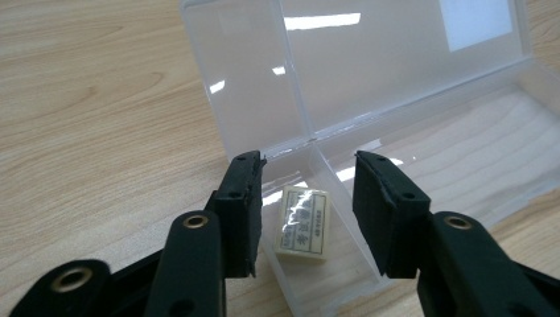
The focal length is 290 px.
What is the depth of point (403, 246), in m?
0.073
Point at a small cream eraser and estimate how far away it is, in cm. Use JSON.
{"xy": [301, 235], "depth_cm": 13.5}
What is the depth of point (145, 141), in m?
0.161
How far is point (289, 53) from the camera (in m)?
0.135
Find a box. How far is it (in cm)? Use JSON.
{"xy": [408, 81], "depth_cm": 16.7}
